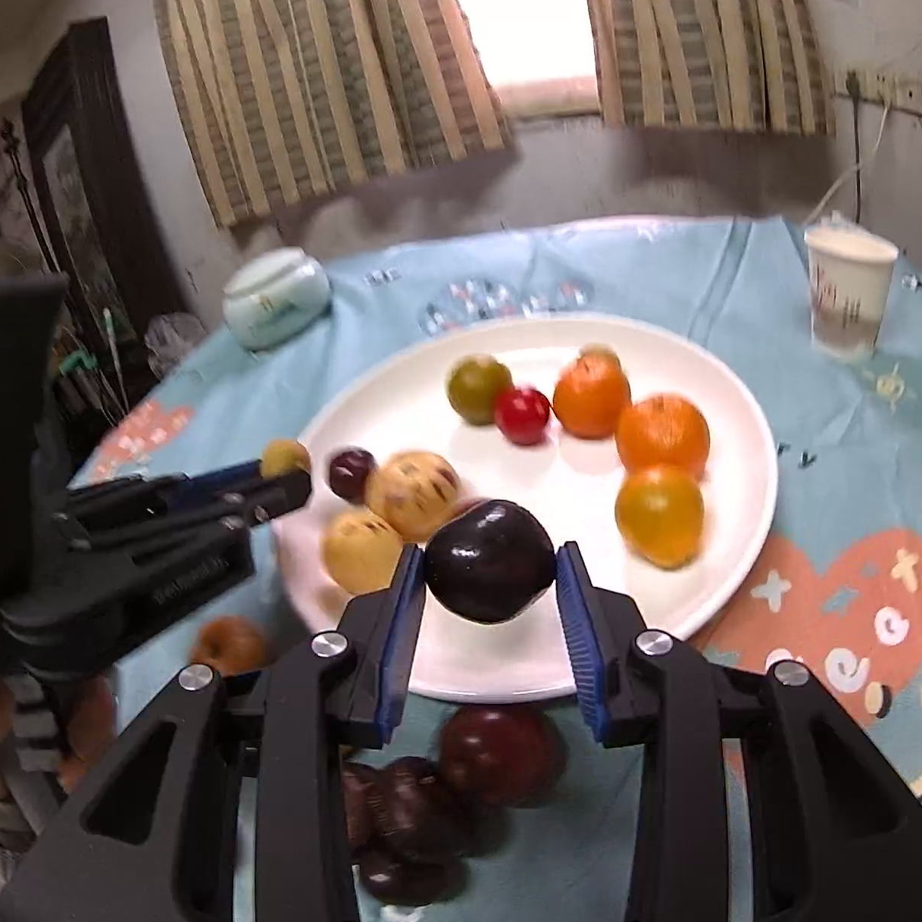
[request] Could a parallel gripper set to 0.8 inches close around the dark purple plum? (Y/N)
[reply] N
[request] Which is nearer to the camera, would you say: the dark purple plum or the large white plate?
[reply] the dark purple plum
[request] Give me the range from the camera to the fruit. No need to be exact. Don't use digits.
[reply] eight inches
